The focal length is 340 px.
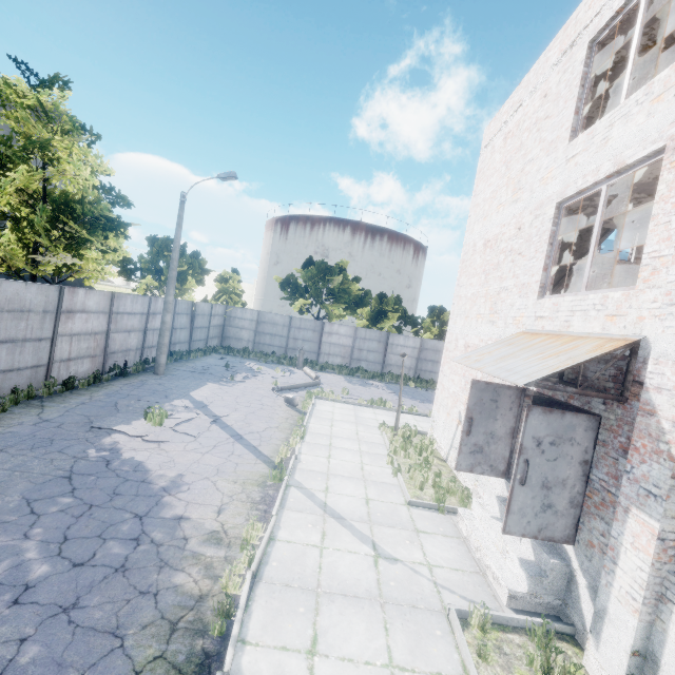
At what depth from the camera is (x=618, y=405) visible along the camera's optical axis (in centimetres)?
511

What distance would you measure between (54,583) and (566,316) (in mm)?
9414

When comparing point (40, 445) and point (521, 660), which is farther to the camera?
point (40, 445)

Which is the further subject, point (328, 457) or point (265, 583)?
point (328, 457)

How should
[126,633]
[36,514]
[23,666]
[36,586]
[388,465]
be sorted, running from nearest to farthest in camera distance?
1. [23,666]
2. [126,633]
3. [36,586]
4. [36,514]
5. [388,465]

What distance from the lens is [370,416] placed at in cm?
1570

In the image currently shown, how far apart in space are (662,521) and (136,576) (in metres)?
7.03

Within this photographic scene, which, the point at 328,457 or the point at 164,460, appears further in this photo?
the point at 328,457

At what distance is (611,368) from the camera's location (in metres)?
5.36

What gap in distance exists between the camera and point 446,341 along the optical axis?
44.7 feet

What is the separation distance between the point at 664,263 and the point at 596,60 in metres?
5.85

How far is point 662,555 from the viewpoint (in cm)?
405

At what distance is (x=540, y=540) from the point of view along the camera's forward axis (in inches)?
239

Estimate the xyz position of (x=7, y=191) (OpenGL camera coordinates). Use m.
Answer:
(-11.87, 5.26, -12.16)

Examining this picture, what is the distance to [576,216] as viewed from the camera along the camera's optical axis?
8.91 m

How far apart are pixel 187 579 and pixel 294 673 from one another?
2074mm

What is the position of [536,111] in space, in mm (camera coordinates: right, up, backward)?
(5472, 6227, -9289)

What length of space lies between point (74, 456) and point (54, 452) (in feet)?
1.55

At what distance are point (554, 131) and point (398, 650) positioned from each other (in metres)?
10.9

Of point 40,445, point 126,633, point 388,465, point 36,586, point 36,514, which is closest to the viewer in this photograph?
point 126,633

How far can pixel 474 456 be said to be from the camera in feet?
25.6

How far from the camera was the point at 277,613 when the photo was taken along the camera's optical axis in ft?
15.6

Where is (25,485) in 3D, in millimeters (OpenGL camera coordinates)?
(-6100, -2900, -6605)
